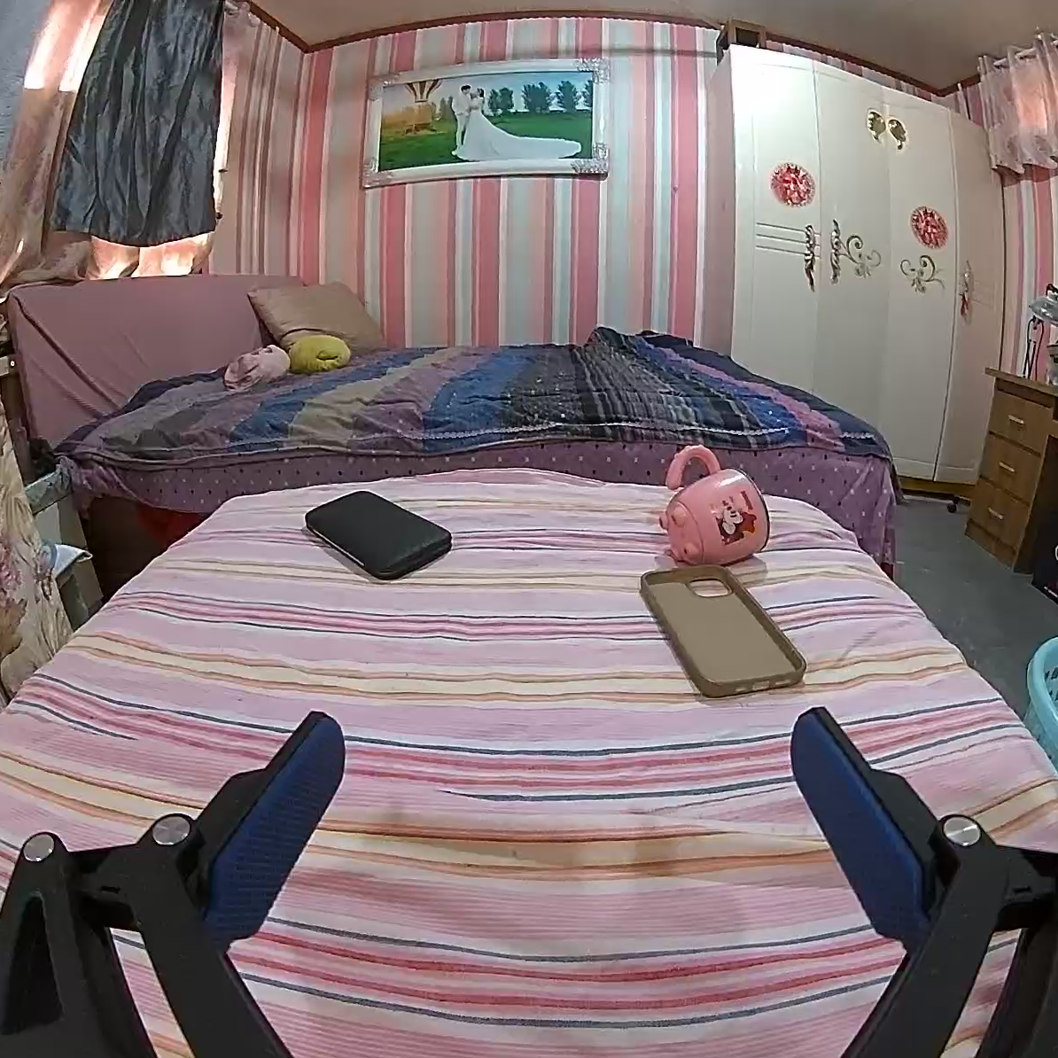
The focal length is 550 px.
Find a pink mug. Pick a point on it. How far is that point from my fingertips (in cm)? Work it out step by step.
Where the fingertips would meet: pixel (563, 707), depth ≈ 13.1 cm
Pink mug: pixel (713, 512), depth ≈ 43.0 cm
Forward = object depth − fingertip depth = 43.0 − 13.1 = 29.9 cm
Right of the fingertips ≈ 12.1 cm
Down from the fingertips ≈ -7.6 cm
Distance = √(forward² + right² + down²) = √(29.9² + 12.1² + (-7.6)²) = 33.1 cm
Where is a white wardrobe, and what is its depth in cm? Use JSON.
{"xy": [849, 292], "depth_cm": 202.6}
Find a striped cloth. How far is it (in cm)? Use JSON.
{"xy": [477, 843], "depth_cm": 21.4}
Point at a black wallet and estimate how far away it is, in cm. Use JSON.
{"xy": [377, 534], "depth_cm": 47.4}
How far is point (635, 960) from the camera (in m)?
0.163
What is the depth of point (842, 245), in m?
1.933
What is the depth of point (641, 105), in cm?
215.0
